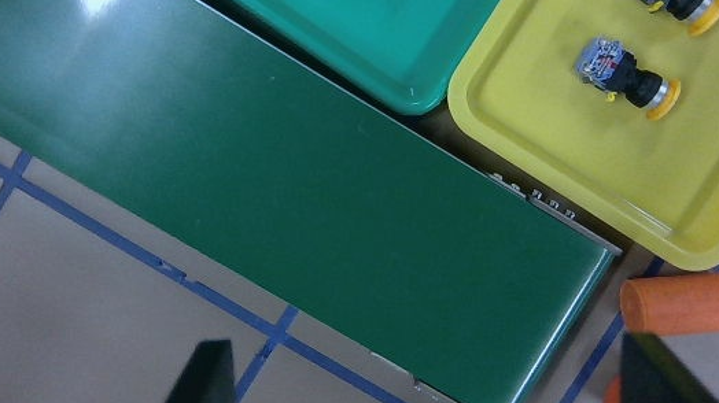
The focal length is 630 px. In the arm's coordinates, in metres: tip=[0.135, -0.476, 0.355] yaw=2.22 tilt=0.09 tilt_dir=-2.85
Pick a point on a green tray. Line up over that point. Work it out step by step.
Green tray: pixel (393, 28)
Spot straight below the gripper: (381, 200)
Error right in the picture: about 0.013 m
Error up in the picture: about 0.131 m
Picture right, in the arm's axes = (cos(yaw), sin(yaw)) = (cos(2.22), sin(2.22)) = (-0.605, 0.797)
Picture up, in the arm's axes = (-sin(yaw), cos(yaw)) = (-0.797, -0.605)
Move = error right * picture right + error up * picture up = 0.013 * (-0.605, 0.797) + 0.131 * (-0.797, -0.605) = (-0.112, -0.069) m
New position = tip + move = (0.135, -0.476) + (-0.112, -0.069) = (0.023, -0.545) m
Distance to move = sqrt((-0.112)^2 + (-0.069)^2) = 0.132 m
Lined up already (within 0.02 m)? 0.132 >= 0.02, so no
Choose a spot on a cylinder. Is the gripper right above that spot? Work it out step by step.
Cylinder: pixel (694, 302)
Spot straight below the gripper: (381, 200)
Error right in the picture: about 0.248 m
Error up in the picture: about -0.090 m
Picture right, in the arm's axes = (cos(yaw), sin(yaw)) = (cos(2.22), sin(2.22)) = (-0.605, 0.797)
Picture up, in the arm's axes = (-sin(yaw), cos(yaw)) = (-0.797, -0.605)
Move = error right * picture right + error up * picture up = 0.248 * (-0.605, 0.797) + (-0.090) * (-0.797, -0.605) = (-0.078, 0.252) m
New position = tip + move = (0.135, -0.476) + (-0.078, 0.252) = (0.057, -0.224) m
Distance to move = sqrt((-0.078)^2 + 0.252^2) = 0.264 m
Lined up (within 0.02 m)? 0.264 >= 0.02, so no
